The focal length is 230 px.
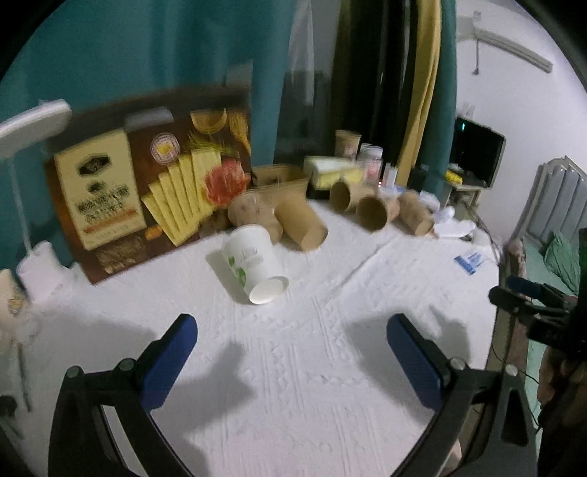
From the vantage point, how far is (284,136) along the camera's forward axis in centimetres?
121.8

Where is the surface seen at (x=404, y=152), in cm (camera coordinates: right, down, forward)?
(52.0, -44.2, 88.2)

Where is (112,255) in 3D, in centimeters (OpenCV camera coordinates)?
(-28.5, 1.2, 27.7)

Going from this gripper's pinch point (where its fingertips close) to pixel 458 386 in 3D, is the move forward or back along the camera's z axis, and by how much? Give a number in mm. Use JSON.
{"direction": "back", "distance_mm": 79}

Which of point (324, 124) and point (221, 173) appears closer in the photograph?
point (221, 173)

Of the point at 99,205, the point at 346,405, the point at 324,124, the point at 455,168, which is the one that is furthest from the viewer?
the point at 455,168

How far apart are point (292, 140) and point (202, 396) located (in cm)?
132.5

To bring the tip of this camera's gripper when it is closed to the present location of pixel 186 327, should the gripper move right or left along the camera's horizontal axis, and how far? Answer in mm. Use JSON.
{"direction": "left", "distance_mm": 51}

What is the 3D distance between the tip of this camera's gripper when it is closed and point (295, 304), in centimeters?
16.6

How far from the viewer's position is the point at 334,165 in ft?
1.637

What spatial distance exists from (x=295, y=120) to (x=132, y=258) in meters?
1.210

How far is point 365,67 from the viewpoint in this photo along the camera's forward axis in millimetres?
860

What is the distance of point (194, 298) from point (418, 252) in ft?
1.332

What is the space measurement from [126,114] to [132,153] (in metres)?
0.059

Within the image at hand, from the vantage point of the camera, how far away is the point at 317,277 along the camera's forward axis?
1.098ft

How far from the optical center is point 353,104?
1.023 meters

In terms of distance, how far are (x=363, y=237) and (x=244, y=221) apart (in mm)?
230

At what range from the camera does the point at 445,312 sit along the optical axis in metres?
0.284

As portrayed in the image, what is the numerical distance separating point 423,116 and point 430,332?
1.027 m

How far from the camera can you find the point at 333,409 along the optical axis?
7.17 inches

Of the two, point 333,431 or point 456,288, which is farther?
point 456,288

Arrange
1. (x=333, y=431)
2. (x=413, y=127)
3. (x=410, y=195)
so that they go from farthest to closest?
(x=413, y=127) > (x=410, y=195) > (x=333, y=431)

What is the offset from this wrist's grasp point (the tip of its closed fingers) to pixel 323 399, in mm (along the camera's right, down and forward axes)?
(33, 119, 61)

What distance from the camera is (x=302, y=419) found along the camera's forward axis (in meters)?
0.173

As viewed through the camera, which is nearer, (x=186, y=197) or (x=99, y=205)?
(x=99, y=205)

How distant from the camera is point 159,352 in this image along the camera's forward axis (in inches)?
2.88

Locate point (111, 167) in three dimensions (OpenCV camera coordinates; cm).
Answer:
(-24.4, -11.0, 21.9)
